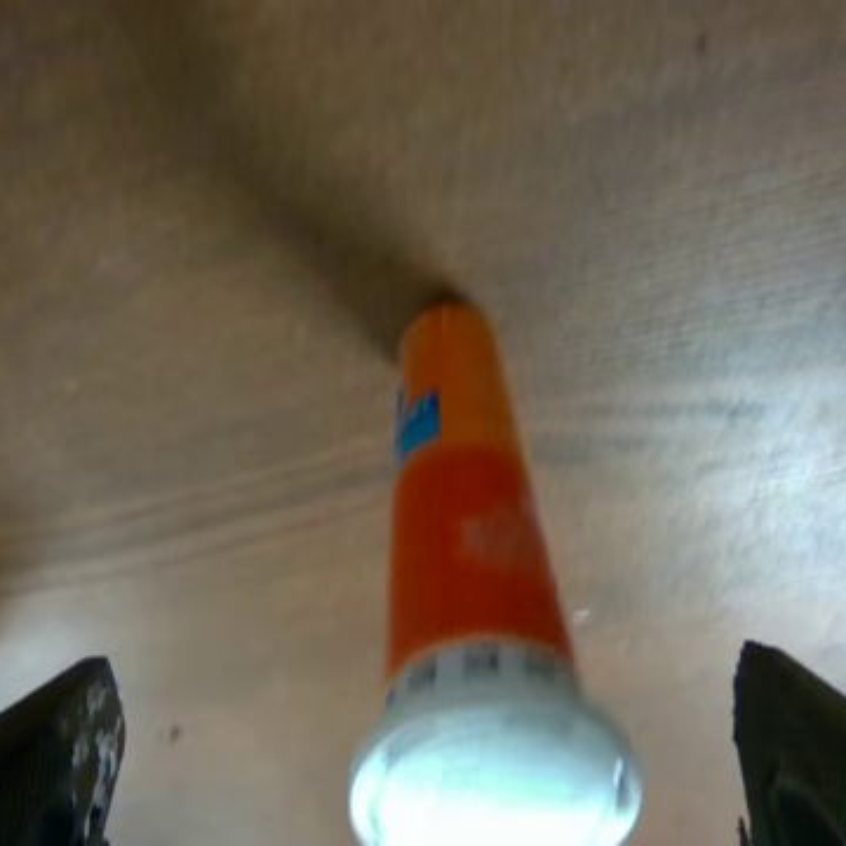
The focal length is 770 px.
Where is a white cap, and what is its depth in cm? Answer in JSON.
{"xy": [494, 764], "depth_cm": 8.7}
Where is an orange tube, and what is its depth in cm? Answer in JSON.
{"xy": [468, 576], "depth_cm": 10.9}
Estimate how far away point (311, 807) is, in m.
0.303
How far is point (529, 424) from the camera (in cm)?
22.0
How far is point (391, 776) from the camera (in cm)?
8.9
